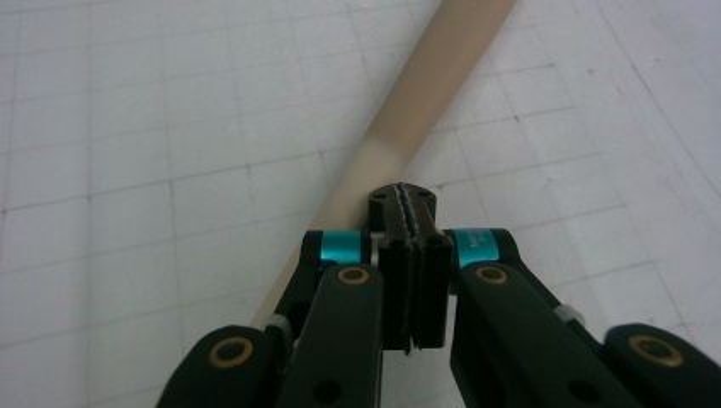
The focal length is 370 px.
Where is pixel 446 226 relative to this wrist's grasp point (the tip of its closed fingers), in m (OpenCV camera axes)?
(0.018, -0.001, 0.001)

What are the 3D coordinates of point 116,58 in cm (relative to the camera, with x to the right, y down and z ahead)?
(-8.6, -5.2, 12.9)

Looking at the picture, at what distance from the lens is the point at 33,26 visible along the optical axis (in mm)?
133

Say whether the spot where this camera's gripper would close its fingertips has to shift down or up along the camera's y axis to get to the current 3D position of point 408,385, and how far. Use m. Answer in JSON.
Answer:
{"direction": "down", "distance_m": 0.039}

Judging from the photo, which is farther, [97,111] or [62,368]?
[97,111]

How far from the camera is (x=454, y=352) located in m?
0.07

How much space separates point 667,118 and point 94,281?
0.643 ft

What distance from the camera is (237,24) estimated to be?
0.14 metres

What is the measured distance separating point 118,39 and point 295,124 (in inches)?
2.91

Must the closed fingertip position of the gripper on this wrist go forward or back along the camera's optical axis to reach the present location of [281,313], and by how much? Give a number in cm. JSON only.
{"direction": "back", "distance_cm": 4.4}

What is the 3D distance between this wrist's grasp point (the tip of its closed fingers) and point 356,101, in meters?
0.05

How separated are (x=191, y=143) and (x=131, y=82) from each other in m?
0.03

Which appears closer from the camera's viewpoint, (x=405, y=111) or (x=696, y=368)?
(x=696, y=368)

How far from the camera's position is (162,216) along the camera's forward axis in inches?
4.39

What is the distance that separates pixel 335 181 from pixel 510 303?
0.202 ft

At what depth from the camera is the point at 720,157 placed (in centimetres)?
12.7

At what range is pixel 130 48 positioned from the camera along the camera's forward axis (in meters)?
0.13

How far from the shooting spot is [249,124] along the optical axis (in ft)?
0.40

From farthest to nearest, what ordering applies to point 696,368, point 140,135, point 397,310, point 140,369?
point 140,135
point 140,369
point 397,310
point 696,368

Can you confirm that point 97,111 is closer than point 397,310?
No

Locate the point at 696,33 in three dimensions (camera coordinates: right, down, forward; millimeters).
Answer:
(135, -69, 148)

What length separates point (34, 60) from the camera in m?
0.13

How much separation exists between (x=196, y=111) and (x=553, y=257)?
12.4 cm

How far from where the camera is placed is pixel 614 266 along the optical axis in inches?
4.40

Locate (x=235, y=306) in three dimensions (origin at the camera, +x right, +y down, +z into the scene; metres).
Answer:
(-0.035, 0.028, 0.103)

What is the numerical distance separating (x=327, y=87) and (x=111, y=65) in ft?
0.25

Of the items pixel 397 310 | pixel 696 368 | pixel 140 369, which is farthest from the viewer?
pixel 140 369
